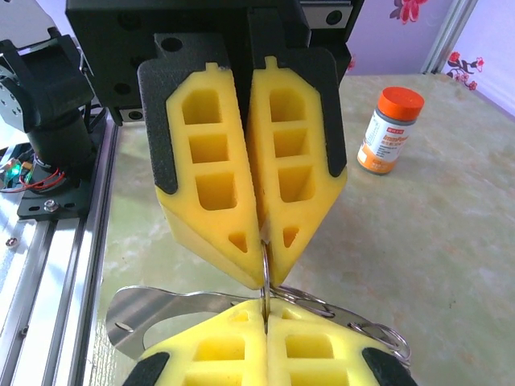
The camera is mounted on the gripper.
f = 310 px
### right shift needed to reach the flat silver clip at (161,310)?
no

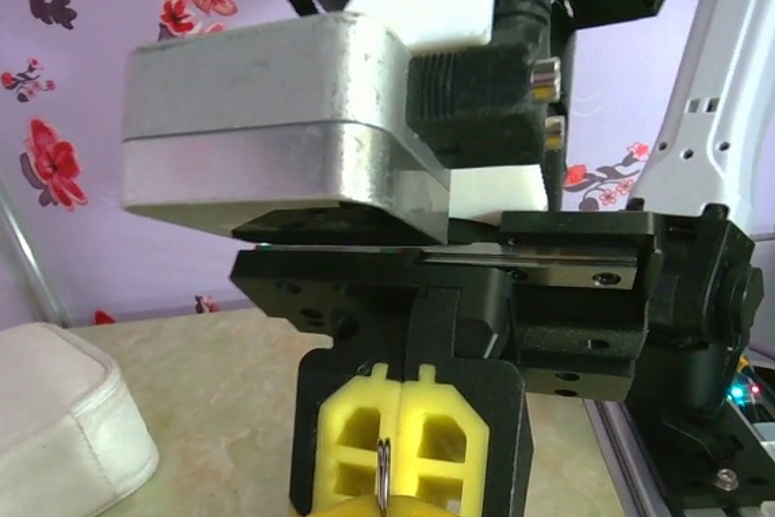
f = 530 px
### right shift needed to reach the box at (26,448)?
no

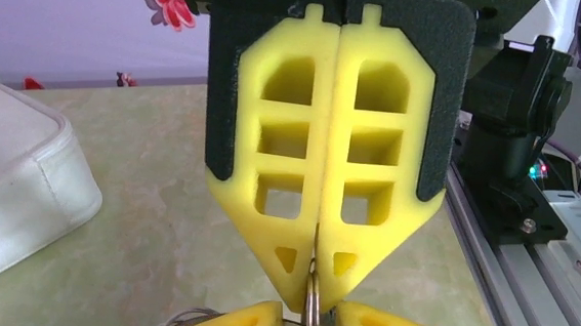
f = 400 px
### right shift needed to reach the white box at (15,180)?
no

